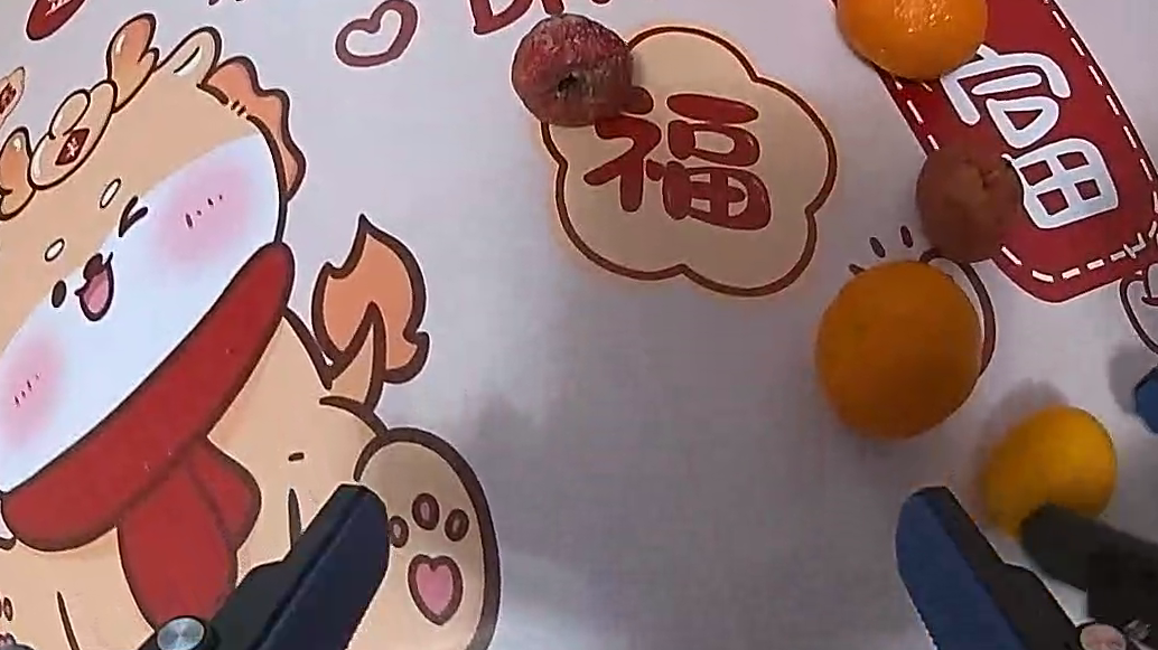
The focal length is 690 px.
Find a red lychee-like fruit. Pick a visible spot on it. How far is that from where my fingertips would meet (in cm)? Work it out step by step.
Where the fingertips would meet: pixel (632, 488), depth ≈ 13.1 cm
Red lychee-like fruit: pixel (572, 67), depth ≈ 16.9 cm
Forward = object depth - fingertip depth = 16.9 - 13.1 = 3.8 cm
Right of the fingertips ≈ -1.5 cm
Down from the fingertips ≈ -9.7 cm
Total distance = √(forward² + right² + down²) = √(3.8² + (-1.5)² + (-9.7)²) = 10.5 cm
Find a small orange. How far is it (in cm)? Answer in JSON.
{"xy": [908, 7], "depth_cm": 16.5}
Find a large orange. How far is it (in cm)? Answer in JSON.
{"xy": [896, 350], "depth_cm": 13.5}
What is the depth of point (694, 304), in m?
0.17
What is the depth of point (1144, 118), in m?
0.19
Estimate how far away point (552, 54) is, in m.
0.17
